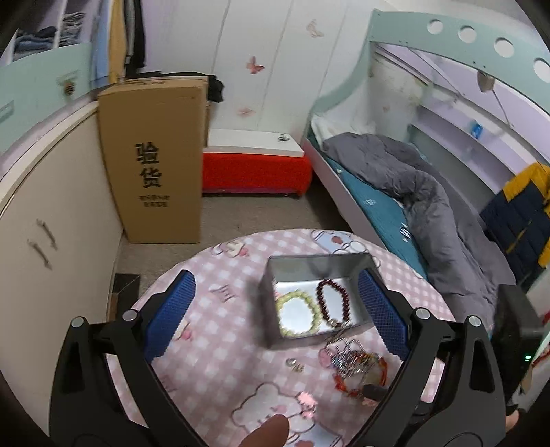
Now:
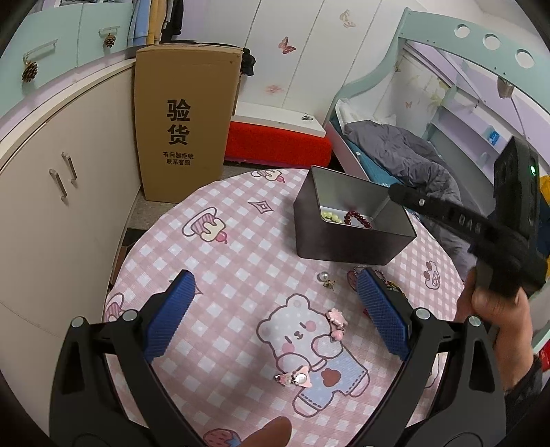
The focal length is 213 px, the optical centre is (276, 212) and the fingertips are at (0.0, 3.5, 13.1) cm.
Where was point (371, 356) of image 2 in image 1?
[345, 424]
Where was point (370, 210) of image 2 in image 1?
[346, 271]
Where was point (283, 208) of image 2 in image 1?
[247, 292]
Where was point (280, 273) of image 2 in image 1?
[247, 365]
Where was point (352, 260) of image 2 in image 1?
[323, 339]
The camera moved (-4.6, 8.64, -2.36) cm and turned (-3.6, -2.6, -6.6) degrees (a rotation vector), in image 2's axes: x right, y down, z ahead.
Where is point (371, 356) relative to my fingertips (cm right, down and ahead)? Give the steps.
Match in image 1: (345, 424)
Lens distortion: too large to triangulate
Depth by eye ~ 17.6 cm
Right of the camera ~ 10.4 cm
Down from the camera ~ 15.8 cm
From the fingertips = (right, down, depth) - fingertips = (10.4, 15.8, 17.6) - (0.0, 3.5, 13.1) = (10.4, 12.3, 4.5) cm
Between the fingers? no
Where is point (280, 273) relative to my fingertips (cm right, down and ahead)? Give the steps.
Match in image 1: (247, 365)
Lens distortion: too large to triangulate
Depth by eye ~ 22.4 cm
Right of the camera ~ 0.4 cm
Down from the camera ~ 6.6 cm
From the fingertips = (right, down, depth) - fingertips = (0.4, 6.6, 22.4) - (0.0, 3.5, 13.1) = (0.4, 3.1, 9.3) cm
Between the fingers? no
